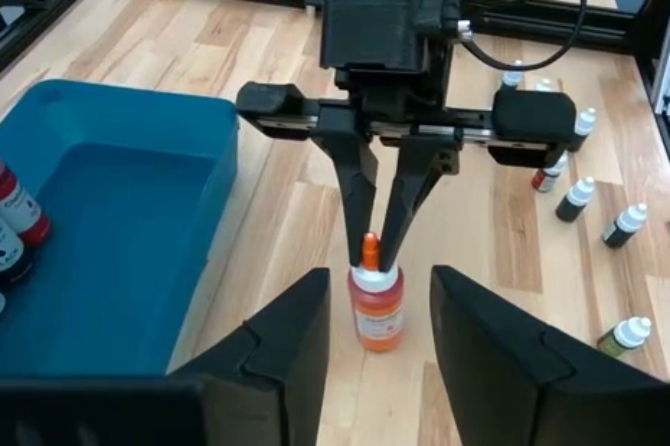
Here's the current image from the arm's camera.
> Hey, if the robot just pushed the gripper straight forward, would it end up within 2.2 centimeters of the orange-red cap seen at (372, 242)? Yes or no?
No
> Is the orange-capped food coloring bottle beyond a 8.6 centimeters straight-line reach from the fingertips of the gripper? Yes or no?
Yes
> fingertips short of the orange-red cap seen at (372, 242) after moving the gripper 22 centimeters forward? Yes or no?
No
